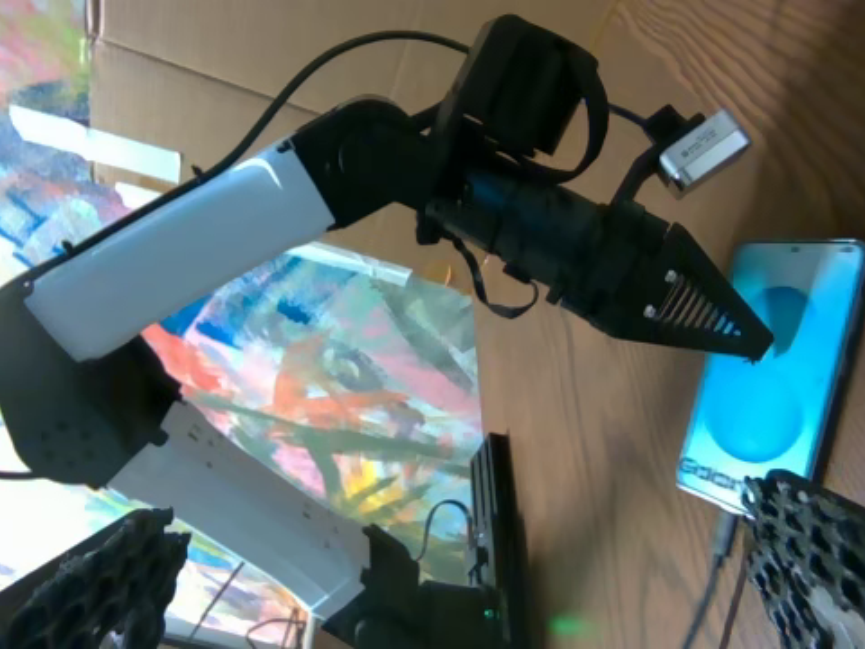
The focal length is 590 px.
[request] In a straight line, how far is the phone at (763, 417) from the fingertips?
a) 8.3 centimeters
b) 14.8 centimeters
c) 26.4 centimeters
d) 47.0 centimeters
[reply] c
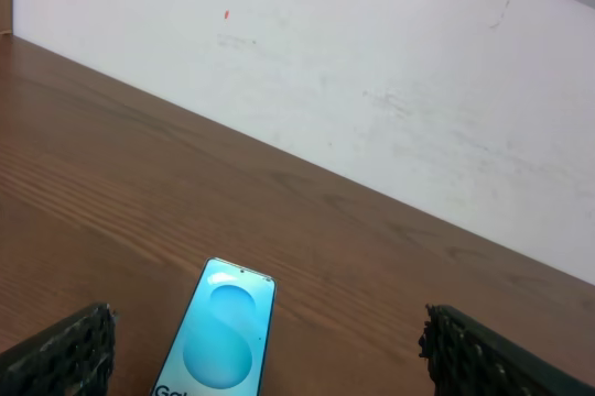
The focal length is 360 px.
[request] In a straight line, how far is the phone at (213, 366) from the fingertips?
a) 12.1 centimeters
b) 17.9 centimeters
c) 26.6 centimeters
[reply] b
